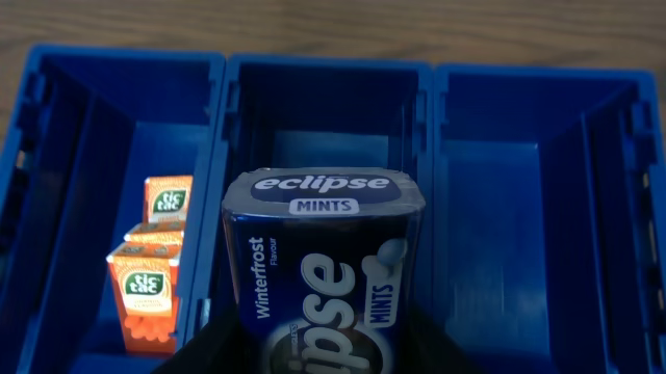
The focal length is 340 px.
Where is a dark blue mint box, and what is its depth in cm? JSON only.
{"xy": [325, 259], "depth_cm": 6.3}
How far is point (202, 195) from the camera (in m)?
0.149
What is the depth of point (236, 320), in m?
0.073
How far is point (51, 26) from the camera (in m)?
0.268
